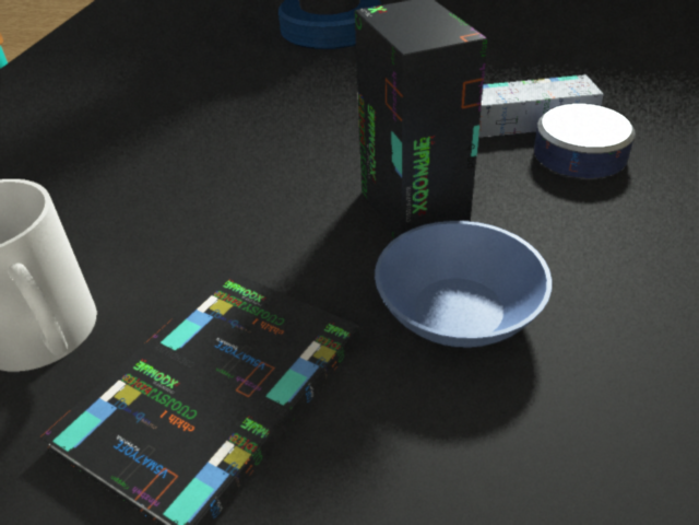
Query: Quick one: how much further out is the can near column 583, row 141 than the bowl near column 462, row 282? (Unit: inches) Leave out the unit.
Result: 3.3
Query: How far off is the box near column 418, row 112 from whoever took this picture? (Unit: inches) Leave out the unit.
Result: 17.9
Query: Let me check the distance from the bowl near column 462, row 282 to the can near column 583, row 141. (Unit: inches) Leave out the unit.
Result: 7.5
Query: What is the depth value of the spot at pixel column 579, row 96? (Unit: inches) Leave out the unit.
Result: 25.2
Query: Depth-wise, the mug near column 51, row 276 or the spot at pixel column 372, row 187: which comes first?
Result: mug near column 51, row 276
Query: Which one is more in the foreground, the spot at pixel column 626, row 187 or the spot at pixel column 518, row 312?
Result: spot at pixel column 518, row 312
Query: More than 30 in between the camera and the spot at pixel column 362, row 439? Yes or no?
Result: No
